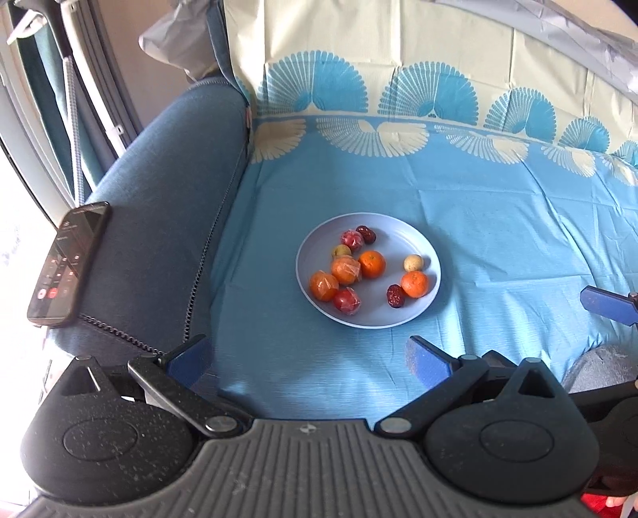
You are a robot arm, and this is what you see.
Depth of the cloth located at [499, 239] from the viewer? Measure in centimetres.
It's about 41.9 centimetres away.

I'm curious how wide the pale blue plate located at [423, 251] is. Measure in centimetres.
Maybe 19.5 centimetres.

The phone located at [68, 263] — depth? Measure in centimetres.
About 22.9 centimetres from the camera.

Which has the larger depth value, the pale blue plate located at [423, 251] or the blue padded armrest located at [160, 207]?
The pale blue plate, by depth.

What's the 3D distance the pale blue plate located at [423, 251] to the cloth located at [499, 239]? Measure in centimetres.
They're about 15.5 centimetres apart.

